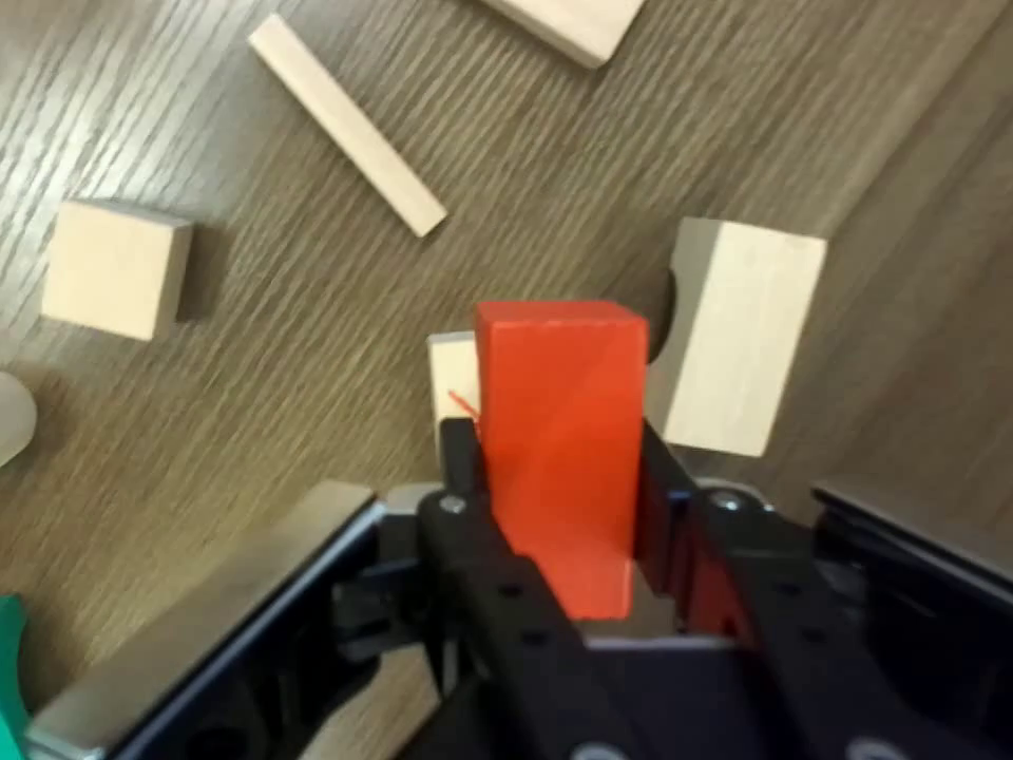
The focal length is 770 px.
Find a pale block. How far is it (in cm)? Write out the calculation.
Location: (747, 267)
Edge pixels: (709, 449), (754, 227)
Apparent size = sqrt((754 - 709)^2 + (449 - 227)^2) = 227 px
True size ≈ 6.1 cm
Depth = focal length * true size / apparent size = 770 * 6.1 / 227 = 20.7 cm
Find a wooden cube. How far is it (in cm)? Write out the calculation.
Location: (119, 244)
Edge pixels: (101, 329), (129, 206)
Apparent size = sqrt((129 - 101)^2 + (329 - 206)^2) = 126 px
True size ≈ 3.3 cm
Depth = focal length * true size / apparent size = 770 * 3.3 / 126 = 20.2 cm
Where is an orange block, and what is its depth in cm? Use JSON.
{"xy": [560, 346], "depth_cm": 14.9}
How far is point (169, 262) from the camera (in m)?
0.202
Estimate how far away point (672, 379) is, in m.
0.216
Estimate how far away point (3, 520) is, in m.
0.244
